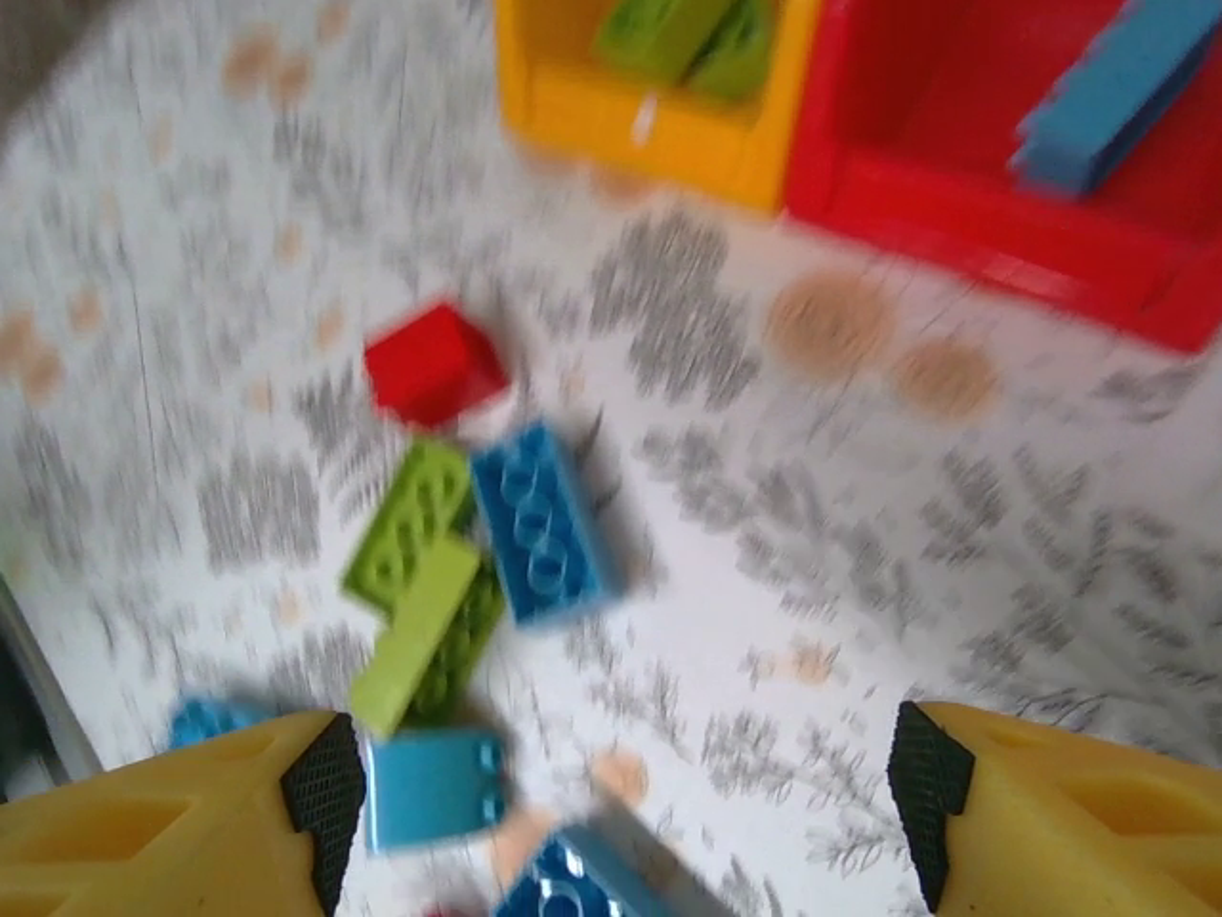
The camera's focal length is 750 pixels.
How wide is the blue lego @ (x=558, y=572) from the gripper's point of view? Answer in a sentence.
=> The width across the blue lego @ (x=558, y=572) works out to 3 centimeters.
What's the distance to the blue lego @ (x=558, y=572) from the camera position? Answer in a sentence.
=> The blue lego @ (x=558, y=572) has a depth from the camera of 24 centimeters.
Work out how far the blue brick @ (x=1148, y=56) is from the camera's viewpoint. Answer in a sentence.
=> Looking through the camera, the blue brick @ (x=1148, y=56) is about 21 centimeters away.
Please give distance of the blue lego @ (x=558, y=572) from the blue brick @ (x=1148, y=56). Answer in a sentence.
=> The estimated distance from the blue brick @ (x=1148, y=56) to the blue lego @ (x=558, y=572) is 23 centimeters.
